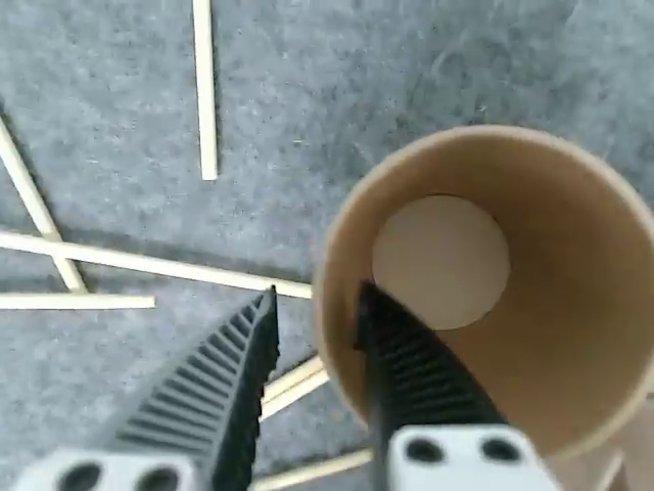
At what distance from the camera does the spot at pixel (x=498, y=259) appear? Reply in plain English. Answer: It's roughly 18.9 cm from the lens.
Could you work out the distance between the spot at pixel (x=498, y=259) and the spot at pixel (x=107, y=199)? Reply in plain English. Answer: Around 16.0 cm, point to point.
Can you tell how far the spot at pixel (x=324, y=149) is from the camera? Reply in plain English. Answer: Estimated at 19.0 cm.
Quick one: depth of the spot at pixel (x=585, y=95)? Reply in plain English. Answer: Approximately 19.4 cm.
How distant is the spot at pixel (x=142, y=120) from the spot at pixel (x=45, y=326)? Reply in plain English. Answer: Roughly 9.3 cm.
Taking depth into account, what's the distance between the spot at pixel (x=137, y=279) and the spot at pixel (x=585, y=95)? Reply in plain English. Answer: My estimate is 20.0 cm.
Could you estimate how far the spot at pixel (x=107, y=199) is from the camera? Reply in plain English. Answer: Depth: 18.6 cm.
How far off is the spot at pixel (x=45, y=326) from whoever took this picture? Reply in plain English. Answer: 18.9 cm from the camera.
